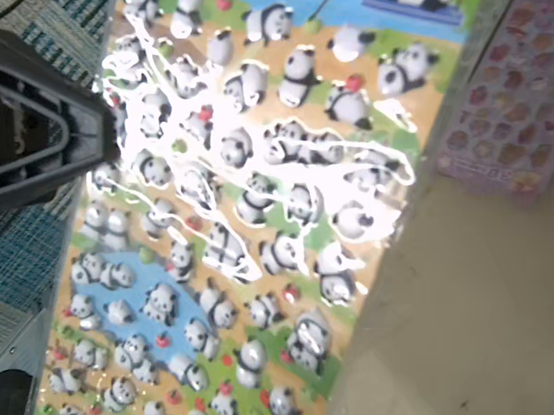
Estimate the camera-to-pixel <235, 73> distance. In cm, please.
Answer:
12.3 centimeters
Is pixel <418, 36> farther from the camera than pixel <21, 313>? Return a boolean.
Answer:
false
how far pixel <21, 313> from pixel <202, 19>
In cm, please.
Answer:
70.9 centimeters
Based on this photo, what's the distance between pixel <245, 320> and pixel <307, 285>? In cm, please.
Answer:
2.2 centimeters
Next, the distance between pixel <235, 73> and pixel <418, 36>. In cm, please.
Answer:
4.6 centimeters
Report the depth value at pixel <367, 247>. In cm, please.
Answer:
11.7 centimeters
